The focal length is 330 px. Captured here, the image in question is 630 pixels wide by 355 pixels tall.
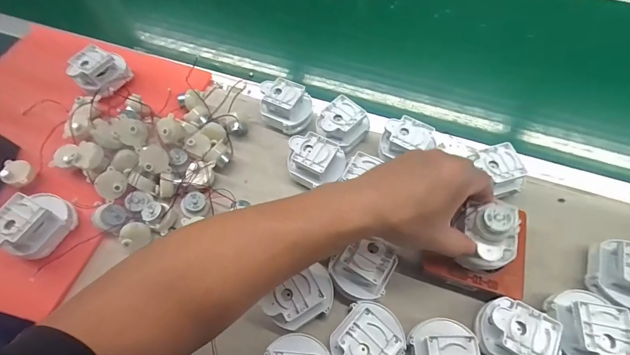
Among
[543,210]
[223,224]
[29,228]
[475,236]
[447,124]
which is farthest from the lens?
[447,124]

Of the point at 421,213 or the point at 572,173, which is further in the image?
the point at 572,173

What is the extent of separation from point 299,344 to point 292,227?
0.137 meters

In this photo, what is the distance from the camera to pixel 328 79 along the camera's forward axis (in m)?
0.498

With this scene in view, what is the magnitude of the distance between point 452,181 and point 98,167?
0.383 meters

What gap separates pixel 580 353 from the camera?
30.2 centimetres

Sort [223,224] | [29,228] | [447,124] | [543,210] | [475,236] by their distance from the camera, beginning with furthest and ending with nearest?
1. [447,124]
2. [543,210]
3. [29,228]
4. [475,236]
5. [223,224]

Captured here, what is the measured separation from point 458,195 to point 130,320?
25.4 centimetres

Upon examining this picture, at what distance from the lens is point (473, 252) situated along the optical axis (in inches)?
11.80

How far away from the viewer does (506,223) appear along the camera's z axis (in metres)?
0.285

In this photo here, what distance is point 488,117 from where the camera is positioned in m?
0.479

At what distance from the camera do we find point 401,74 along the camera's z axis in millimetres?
526

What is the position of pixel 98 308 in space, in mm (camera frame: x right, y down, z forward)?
(-140, 84, 212)

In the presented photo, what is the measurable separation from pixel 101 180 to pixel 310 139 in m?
0.248

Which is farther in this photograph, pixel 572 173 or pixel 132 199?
pixel 572 173

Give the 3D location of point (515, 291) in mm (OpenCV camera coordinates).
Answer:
(205, 117, 335)

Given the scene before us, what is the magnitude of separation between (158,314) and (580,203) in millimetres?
470

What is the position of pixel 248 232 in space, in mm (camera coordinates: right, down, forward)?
(-49, 40, 239)

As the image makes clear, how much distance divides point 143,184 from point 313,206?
26.1cm

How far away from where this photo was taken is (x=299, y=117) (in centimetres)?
44.0

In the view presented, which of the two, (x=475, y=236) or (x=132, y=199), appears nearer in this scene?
(x=475, y=236)

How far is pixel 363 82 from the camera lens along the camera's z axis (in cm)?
50.8

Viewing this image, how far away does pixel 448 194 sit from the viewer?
0.258 metres
